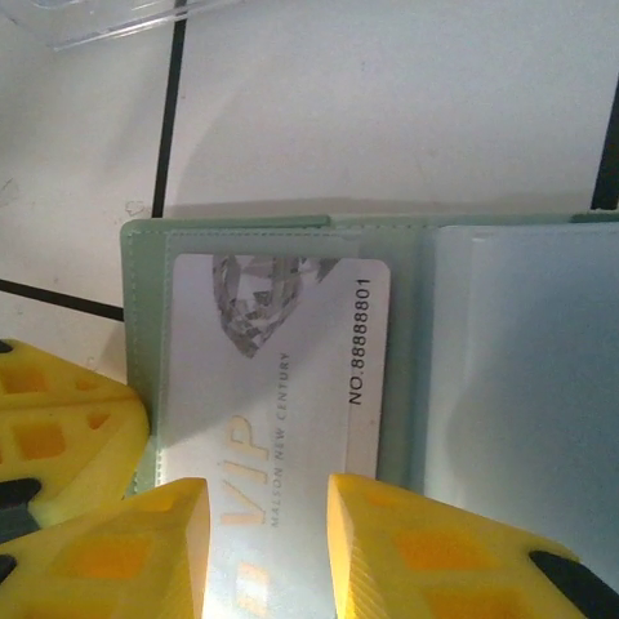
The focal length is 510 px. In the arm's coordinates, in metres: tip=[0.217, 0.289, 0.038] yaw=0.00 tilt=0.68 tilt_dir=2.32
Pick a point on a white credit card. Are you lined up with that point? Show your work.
White credit card: pixel (271, 402)
Where the gripper would land if lowered vertically: (302, 479)
Offset right in the picture ≈ -0.007 m
Offset up in the picture ≈ 0.016 m
Picture right, in the arm's axes = (cos(yaw), sin(yaw)) = (cos(0.00), sin(0.00)) = (1.000, 0.000)
Picture up, in the arm's axes = (-sin(yaw), cos(yaw)) = (0.000, 1.000)
Move = offset right × picture right + offset up × picture up = -0.007 × (1.000, 0.000) + 0.016 × (0.000, 1.000) = (-0.007, 0.016) m
Target = tip + move = (0.217, 0.289) + (-0.007, 0.016) = (0.210, 0.305) m
Length of the move = √((-0.007)² + 0.016²) = 0.017 m
Lined up (within 0.02 m)? 0.017 < 0.02, so yes
